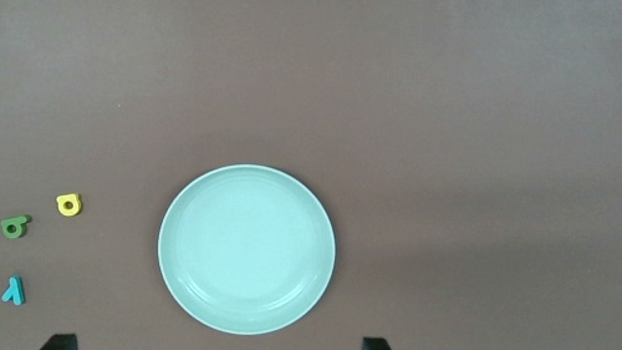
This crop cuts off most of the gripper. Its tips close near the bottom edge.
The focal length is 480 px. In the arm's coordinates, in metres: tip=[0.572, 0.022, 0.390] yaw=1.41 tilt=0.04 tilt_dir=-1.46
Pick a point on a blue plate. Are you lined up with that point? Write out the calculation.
Blue plate: at (245, 238)
Going straight down, the gripper lands at: (256, 182)
Offset right in the image ≈ -0.015 m
Offset up in the image ≈ -0.066 m
Image right, in the arm's axes = (cos(yaw), sin(yaw)) = (cos(1.41), sin(1.41)) = (0.160, 0.987)
Image up, in the arm's axes = (-sin(yaw), cos(yaw)) = (-0.987, 0.160)
Move = offset right * image right + offset up * image up = -0.015 * (0.160, 0.987) + (-0.066) * (-0.987, 0.160) = (0.063, -0.025) m
Target = tip + move = (0.572, 0.022) + (0.063, -0.025) = (0.635, -0.003) m
Distance to move = sqrt(0.063^2 + (-0.025)^2) = 0.068 m
Lined up (within 0.02 m)? 0.068 >= 0.02, so no
